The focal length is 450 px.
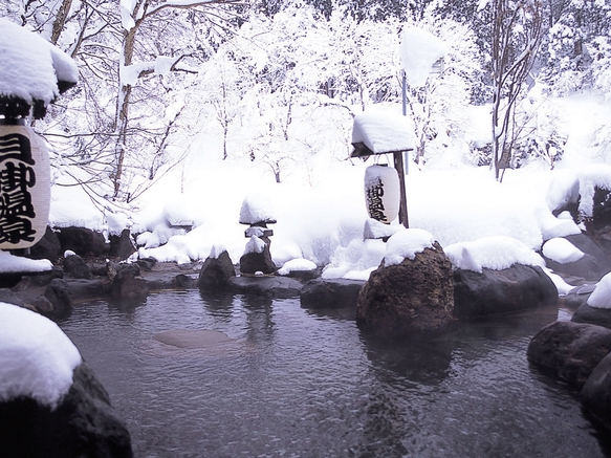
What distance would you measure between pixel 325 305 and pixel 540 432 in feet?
15.8

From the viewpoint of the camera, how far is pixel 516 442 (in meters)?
3.28

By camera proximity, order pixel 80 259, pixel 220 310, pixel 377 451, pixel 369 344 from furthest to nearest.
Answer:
pixel 80 259 > pixel 220 310 > pixel 369 344 > pixel 377 451

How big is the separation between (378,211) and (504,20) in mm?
9822

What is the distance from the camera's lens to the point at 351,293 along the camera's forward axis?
7.96m

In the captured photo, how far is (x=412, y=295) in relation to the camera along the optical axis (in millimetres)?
6158

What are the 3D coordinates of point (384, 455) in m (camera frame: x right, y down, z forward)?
(0.54, 1.56, 3.10)

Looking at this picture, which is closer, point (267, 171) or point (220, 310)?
point (220, 310)

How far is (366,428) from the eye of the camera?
11.5 ft

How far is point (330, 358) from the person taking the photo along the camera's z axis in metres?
5.20

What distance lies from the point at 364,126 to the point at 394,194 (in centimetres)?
134

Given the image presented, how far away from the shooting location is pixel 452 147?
869 inches

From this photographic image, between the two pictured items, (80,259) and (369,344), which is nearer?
(369,344)

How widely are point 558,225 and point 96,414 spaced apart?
38.8 ft

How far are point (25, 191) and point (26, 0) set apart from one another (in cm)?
735

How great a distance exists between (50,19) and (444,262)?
8.42 m

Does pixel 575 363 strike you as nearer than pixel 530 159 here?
Yes

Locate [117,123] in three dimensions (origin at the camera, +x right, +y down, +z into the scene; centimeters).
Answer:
(-432, -244, 1025)

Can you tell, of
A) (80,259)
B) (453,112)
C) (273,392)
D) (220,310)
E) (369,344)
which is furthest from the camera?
(453,112)

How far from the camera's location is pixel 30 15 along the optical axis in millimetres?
8152

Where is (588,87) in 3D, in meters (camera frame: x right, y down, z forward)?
(16.58, -8.29, 26.56)

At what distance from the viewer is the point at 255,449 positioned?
3.21 metres

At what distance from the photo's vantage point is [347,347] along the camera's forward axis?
5607 millimetres
